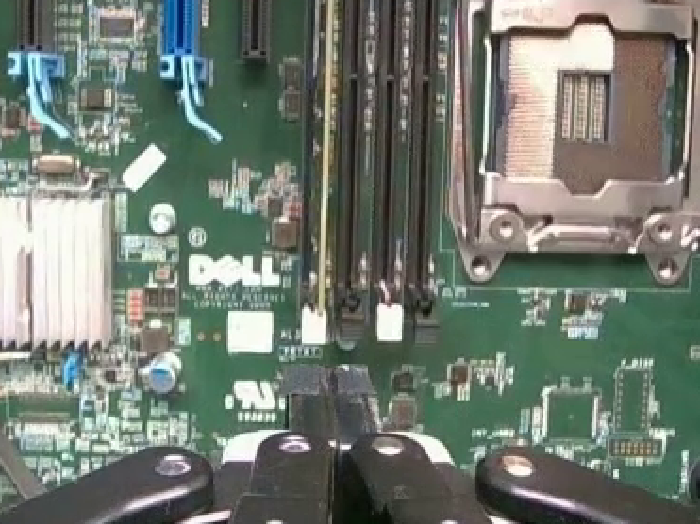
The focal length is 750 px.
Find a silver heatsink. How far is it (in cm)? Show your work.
Position in the image: (27, 261)
Endpoints: (29, 200), (29, 345)
Size in the image = 345 - 200 = 145 px
Physical size ≈ 4.1 cm
Distance = focal length · physical size / size in the image = 750 · 4.1 / 145 = 21.2 cm
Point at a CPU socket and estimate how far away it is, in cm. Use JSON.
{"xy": [580, 53], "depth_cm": 21.2}
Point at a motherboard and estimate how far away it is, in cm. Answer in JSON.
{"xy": [336, 53], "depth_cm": 21.1}
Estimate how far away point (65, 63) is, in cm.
21.2
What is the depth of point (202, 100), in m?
0.210
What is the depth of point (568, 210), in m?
0.212
